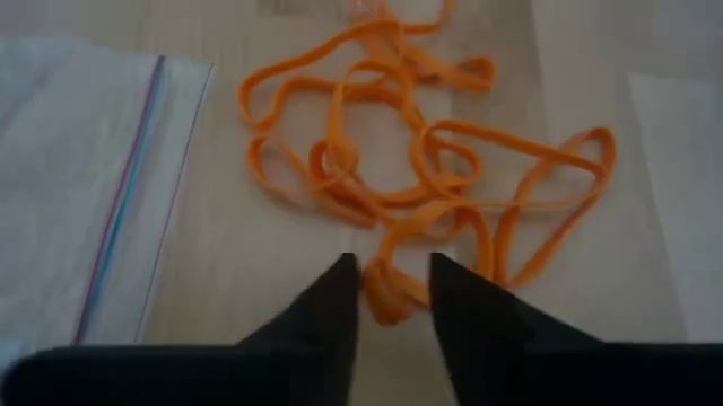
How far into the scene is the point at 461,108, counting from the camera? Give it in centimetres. The depth of the point at 461,108 is 15.4 centimetres.
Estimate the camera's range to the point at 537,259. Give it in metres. Measured from the camera, the point at 537,259 is 0.135 metres away.
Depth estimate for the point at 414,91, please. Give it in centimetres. From the lens, the point at 414,91 is about 15.3 centimetres away.
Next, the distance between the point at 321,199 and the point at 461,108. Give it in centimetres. The distance of the point at 321,199 from the point at 461,108 is about 7.1 centimetres.
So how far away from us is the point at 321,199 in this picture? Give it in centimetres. The z-distance from the camera to the point at 321,199 is 13.4 centimetres.
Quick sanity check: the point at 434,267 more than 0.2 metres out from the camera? no
